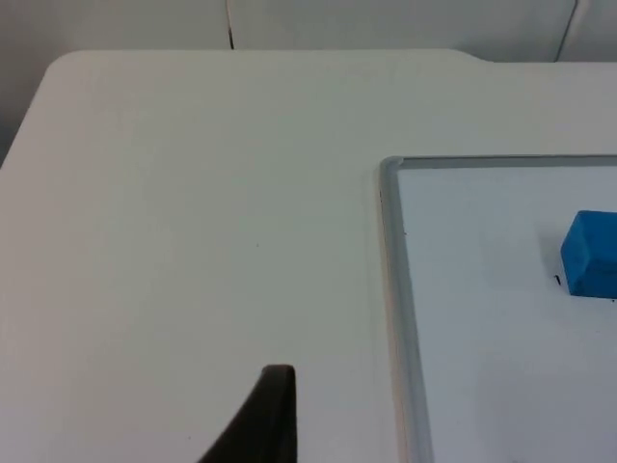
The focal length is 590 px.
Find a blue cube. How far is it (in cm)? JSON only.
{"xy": [590, 253], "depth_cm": 44.5}
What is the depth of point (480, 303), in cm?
47.7
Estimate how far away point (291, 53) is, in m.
0.706
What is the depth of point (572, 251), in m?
0.478
